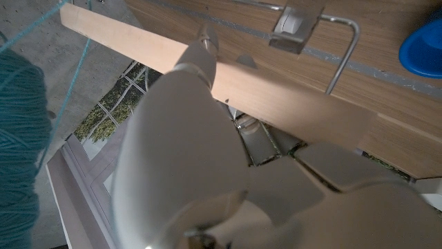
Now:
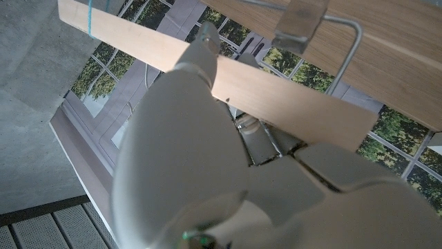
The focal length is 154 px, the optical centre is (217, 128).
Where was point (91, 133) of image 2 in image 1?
[84, 176]
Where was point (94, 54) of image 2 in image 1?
[100, 101]
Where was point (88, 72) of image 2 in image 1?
[91, 118]
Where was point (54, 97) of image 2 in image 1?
[56, 140]
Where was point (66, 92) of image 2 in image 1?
[68, 135]
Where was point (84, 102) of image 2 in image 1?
[83, 145]
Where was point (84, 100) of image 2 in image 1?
[84, 143]
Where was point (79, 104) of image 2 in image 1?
[78, 147]
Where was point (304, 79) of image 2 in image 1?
hidden
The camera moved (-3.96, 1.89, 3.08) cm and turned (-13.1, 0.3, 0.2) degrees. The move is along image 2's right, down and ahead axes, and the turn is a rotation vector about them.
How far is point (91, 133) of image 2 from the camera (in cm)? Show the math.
In image 1: (84, 176)
Lens distortion: small
Without the rotation = (84, 176) rotated by (13.1, -0.3, -0.2) degrees = (88, 140)
Disparity in y = 140 - 133 = 7 px, too small to triangulate
Depth ≈ 70.9 cm
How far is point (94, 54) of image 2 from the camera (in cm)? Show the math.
In image 1: (100, 101)
Lens distortion: small, but non-square pixels can throw off triangulation
Depth ≈ 78.1 cm
